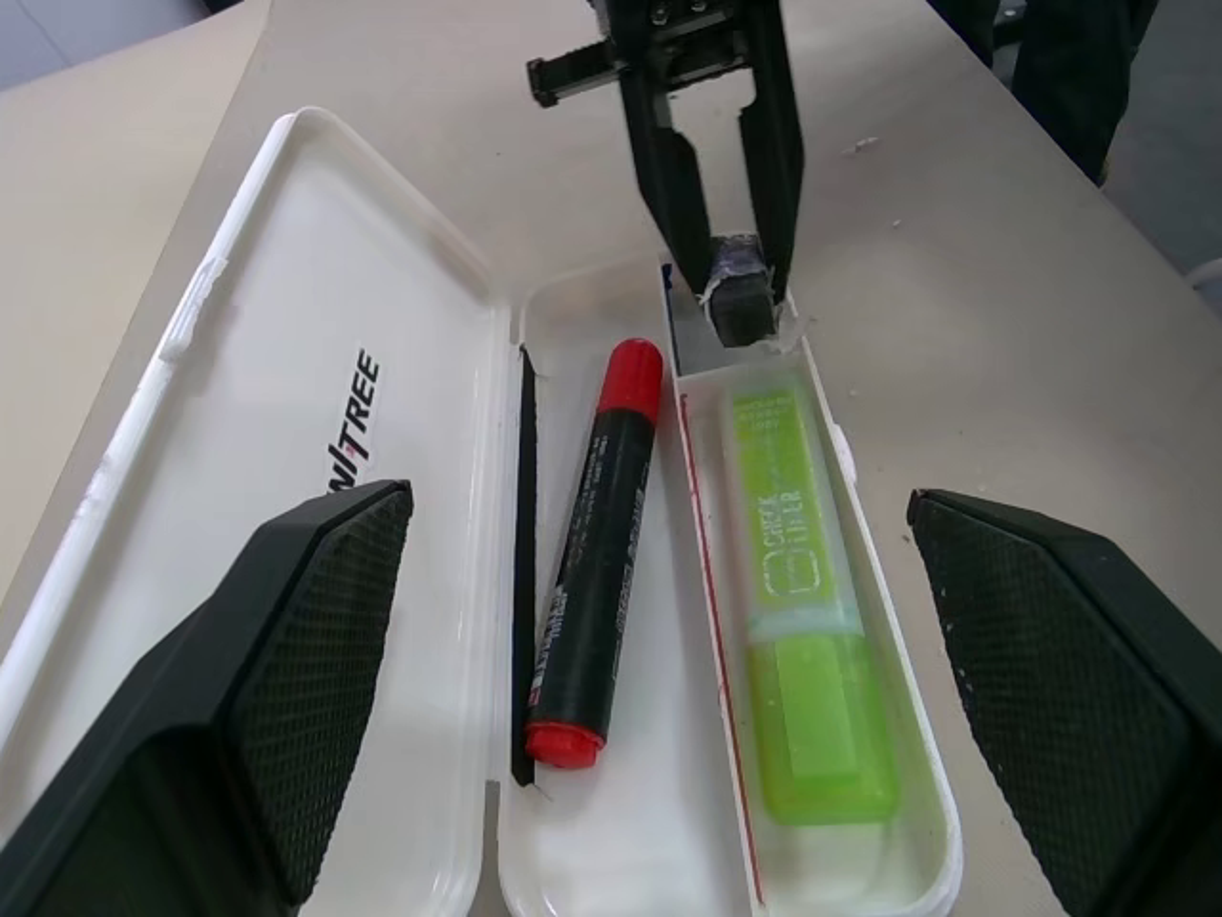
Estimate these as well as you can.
<question>How much is the width of the red marker near (579, 648)? Reply in plain English.</question>
<answer>A gripper closing on the red marker near (579, 648) needs an opening of about 0.017 metres.</answer>
<question>How far away does the red marker near (579, 648) sit from the point where this was shot? Reply in plain English.</question>
<answer>From where the picture was taken, the red marker near (579, 648) is about 0.178 metres away.</answer>
